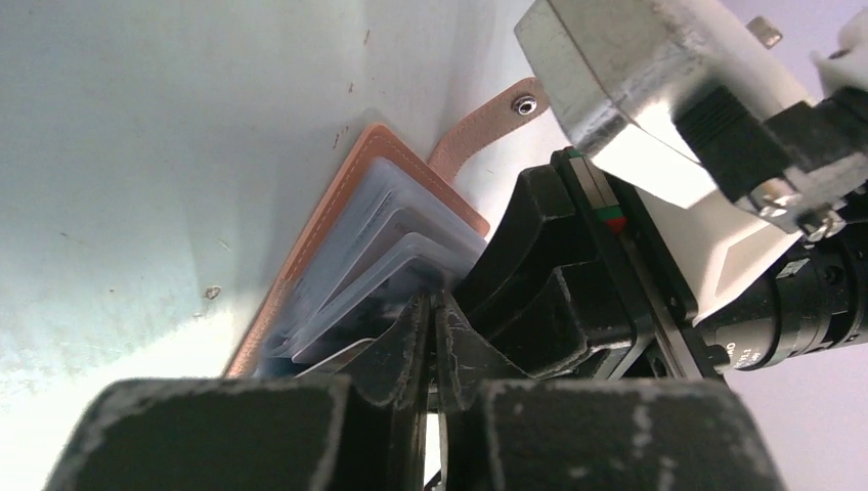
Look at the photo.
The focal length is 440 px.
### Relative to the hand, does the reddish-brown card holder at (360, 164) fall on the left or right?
Left

